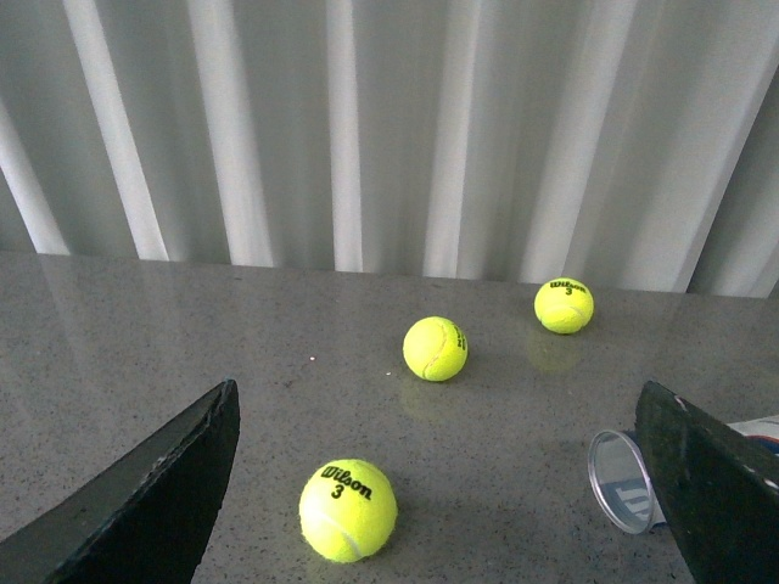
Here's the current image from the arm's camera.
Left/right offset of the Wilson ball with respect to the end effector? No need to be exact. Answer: 4 cm to the left
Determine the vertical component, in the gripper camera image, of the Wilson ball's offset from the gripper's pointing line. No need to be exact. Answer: 21 cm down
